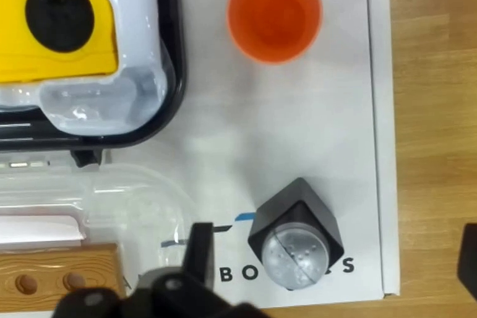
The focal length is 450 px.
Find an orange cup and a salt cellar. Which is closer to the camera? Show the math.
Orange cup: pixel (275, 13), depth ≈ 22.8 cm
Salt cellar: pixel (296, 237), depth ≈ 20.0 cm
Compare the depths: 20.0 < 22.8
Answer: salt cellar
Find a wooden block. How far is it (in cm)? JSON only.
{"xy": [28, 279], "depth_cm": 27.5}
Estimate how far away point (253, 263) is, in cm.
27.2
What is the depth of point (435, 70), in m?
0.341
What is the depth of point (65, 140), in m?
0.218
